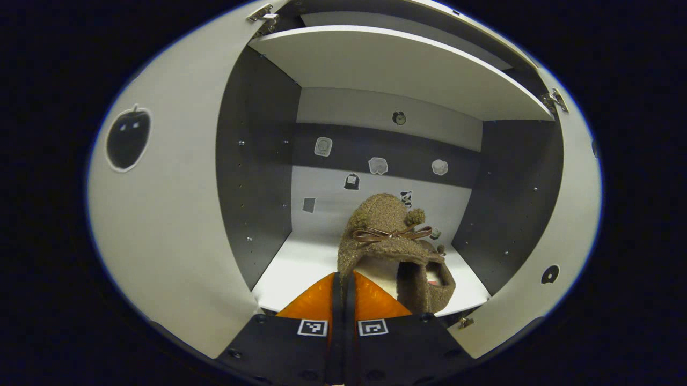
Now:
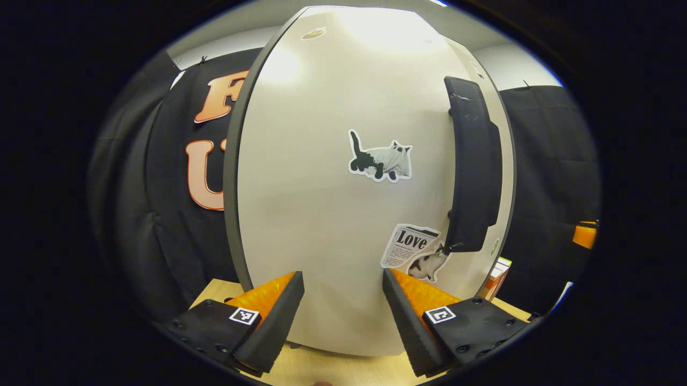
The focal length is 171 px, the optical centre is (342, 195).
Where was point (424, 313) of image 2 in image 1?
on the gripper
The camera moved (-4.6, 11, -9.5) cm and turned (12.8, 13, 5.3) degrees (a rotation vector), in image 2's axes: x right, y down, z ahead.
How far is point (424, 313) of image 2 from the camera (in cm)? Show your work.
Match in image 1: it moves with the camera, so can't triangulate
Depth by eye ≈ 6.4 cm
